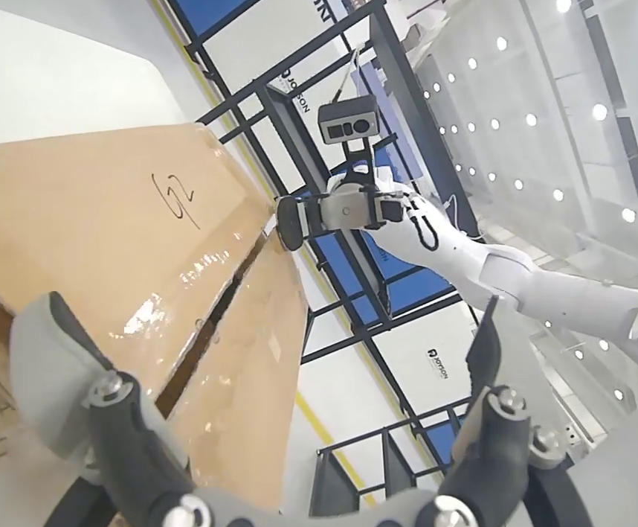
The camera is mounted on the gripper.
Give me the depth of the spot at pixel (76, 164).
Answer: About 0.18 m
the depth at the spot at pixel (483, 81)?
Answer: About 5.04 m
How much deeper does the spot at pixel (540, 25) sit in the image than the spot at pixel (221, 43)?
Answer: About 1.61 m
Estimate the real-world distance between the spot at pixel (76, 164) and the spot at pixel (540, 25).
Answer: About 5.98 m
Along the viewing direction, how far away is the spot at pixel (541, 129)?
Answer: About 5.02 m
Along the viewing direction, how far away is the spot at pixel (194, 228)?
Answer: About 0.26 m
Let me know whether the spot at pixel (624, 1) is farther from the camera than 2 m.
Answer: Yes
